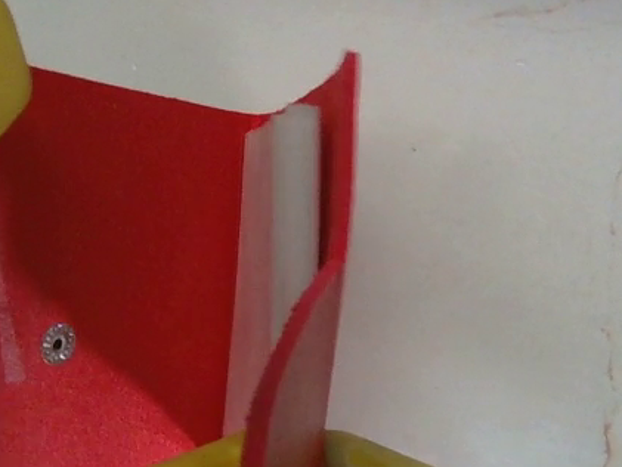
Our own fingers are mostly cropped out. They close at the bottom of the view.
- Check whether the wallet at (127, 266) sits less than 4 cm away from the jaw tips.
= Nope.
